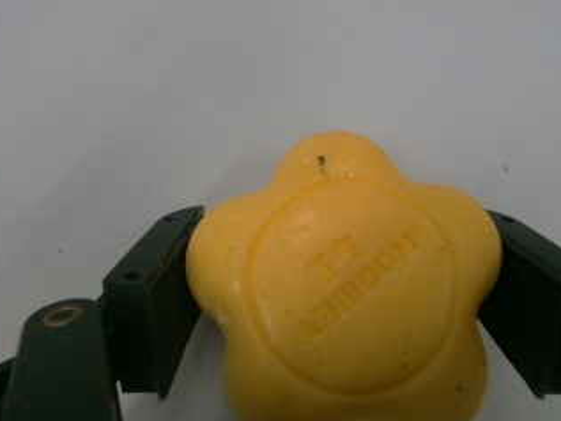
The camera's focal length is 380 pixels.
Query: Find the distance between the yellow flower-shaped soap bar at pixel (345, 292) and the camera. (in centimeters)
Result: Its depth is about 6.3 cm.
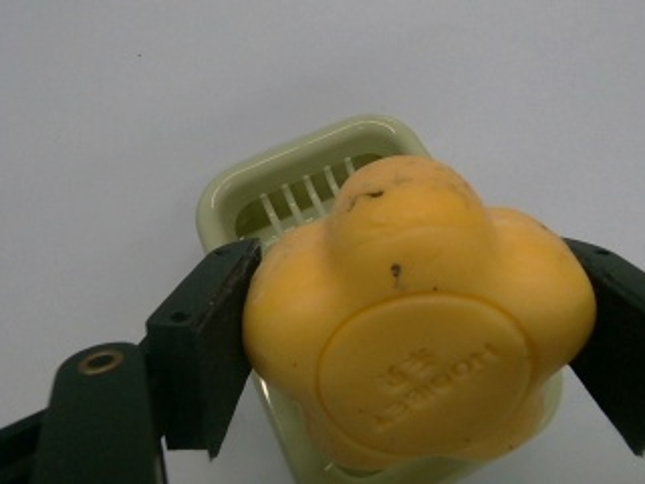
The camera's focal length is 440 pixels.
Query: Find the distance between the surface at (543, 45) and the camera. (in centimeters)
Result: Its depth is about 20.7 cm.
